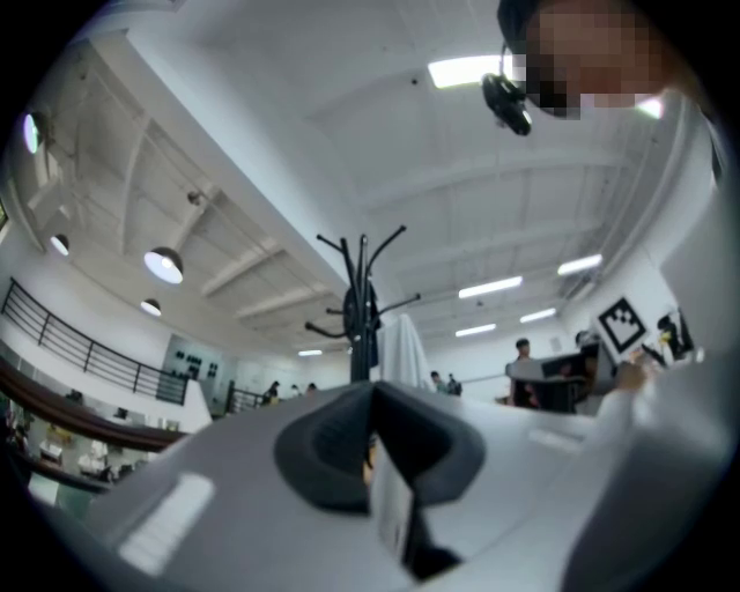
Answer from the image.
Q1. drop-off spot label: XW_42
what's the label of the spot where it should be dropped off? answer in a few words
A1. XW_42

Q2. is the rack @ (360, 311) nearer to camera compared to the surface at (297, 191)
Reply YES or NO.
A2. YES.

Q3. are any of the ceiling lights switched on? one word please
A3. yes

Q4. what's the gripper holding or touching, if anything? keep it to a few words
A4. a thin, flat greyish-white object

Q5. Compute the depth of the surface at (261, 148) in camera coordinates.
A5. 32.5 inches.

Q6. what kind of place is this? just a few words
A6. a big open indoor workspace

Q7. Depth check: which is nearer the camera, the surface at (282, 183) or the surface at (423, 322)?
A7. The surface at (282, 183).

